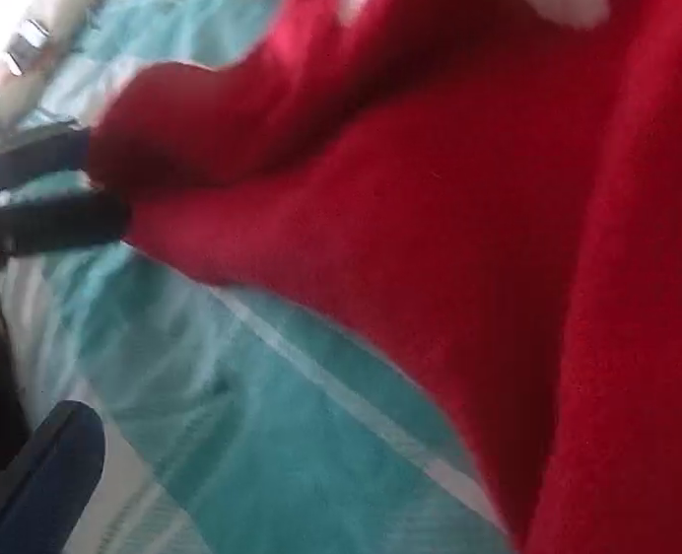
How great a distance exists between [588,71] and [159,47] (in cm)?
39.0

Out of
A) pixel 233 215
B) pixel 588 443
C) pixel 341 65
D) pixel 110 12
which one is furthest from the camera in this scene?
pixel 110 12

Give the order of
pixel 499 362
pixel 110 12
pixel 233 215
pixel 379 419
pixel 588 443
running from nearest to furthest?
pixel 588 443 → pixel 499 362 → pixel 379 419 → pixel 233 215 → pixel 110 12

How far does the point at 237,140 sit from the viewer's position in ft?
0.731

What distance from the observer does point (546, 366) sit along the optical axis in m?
0.119

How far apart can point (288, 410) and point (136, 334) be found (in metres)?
0.112

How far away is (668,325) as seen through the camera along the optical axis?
0.098m

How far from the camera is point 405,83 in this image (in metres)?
0.176

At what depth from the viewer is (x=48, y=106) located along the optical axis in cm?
63.2

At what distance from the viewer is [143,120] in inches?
9.06

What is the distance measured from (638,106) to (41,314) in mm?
348

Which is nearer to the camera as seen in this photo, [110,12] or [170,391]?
[170,391]

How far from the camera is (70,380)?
0.285 metres

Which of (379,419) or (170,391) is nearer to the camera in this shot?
(379,419)

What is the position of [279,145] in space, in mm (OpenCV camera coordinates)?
(-22, -46, 209)

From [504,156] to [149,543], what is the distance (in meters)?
0.174

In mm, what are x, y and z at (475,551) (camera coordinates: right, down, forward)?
(29, 61, 122)

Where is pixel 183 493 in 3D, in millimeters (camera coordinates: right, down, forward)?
(-54, 75, 195)

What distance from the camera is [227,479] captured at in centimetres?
18.5

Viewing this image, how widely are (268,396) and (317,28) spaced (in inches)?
5.04

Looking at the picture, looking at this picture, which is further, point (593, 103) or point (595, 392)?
point (593, 103)

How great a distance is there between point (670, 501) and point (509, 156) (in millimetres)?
89

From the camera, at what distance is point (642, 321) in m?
0.101
